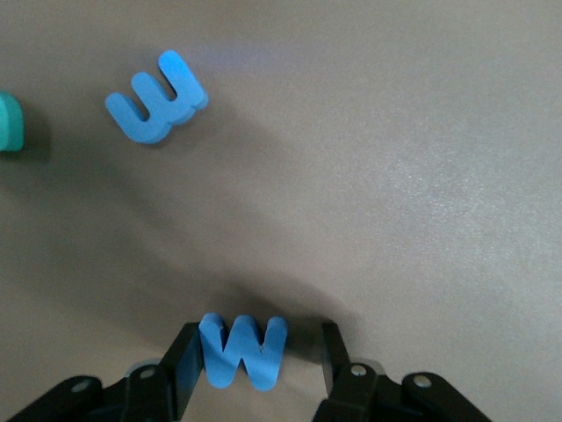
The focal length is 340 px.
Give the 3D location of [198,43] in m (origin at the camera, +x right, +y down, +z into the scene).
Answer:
(-0.036, -0.071, 0.141)

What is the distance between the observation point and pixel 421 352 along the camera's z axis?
15.4 cm

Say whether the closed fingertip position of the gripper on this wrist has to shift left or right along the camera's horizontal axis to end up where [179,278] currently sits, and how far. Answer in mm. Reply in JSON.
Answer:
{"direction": "left", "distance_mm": 36}

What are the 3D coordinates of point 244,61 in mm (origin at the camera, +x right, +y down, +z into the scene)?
(-16, -63, 141)

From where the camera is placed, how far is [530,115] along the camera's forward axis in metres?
0.140

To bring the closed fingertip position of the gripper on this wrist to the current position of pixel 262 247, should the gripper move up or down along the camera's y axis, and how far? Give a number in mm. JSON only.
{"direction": "up", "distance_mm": 44}

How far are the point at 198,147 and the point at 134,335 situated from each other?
9.2cm

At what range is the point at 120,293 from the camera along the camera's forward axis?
0.511 feet

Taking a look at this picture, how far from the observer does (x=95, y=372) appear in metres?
0.161

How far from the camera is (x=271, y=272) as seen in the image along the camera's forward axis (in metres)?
0.152

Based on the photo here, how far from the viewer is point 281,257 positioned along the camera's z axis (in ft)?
0.495

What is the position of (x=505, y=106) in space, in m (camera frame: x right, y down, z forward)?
(0.092, -0.044, 0.140)

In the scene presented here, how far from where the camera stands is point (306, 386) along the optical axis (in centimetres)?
15.8

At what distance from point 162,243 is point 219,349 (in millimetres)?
53

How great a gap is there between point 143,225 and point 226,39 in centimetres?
8.8

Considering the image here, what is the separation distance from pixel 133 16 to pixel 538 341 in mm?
226

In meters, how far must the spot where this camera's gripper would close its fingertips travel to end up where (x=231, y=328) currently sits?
0.016

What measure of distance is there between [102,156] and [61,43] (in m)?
0.050

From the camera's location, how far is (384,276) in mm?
150

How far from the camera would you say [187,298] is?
0.155 meters

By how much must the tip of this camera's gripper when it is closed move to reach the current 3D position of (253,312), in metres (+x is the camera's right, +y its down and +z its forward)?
(-0.003, -0.014, -0.009)

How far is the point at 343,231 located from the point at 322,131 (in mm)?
44
